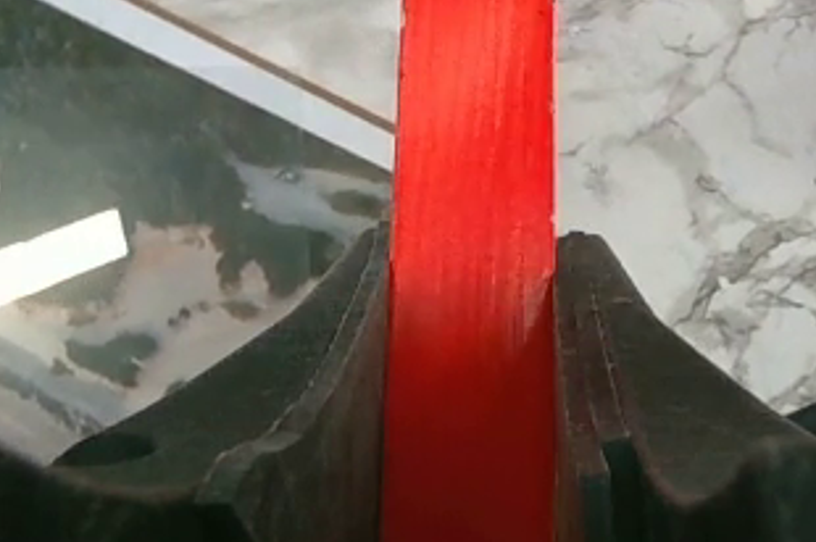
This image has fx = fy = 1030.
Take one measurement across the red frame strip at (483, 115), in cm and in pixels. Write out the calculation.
True size ≈ 1.9 cm
Edges: (398, 115), (551, 115)
Apparent size = 551 - 398 = 153 px
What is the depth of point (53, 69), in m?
0.422
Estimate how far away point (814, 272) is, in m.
0.541
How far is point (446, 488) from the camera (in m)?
0.116
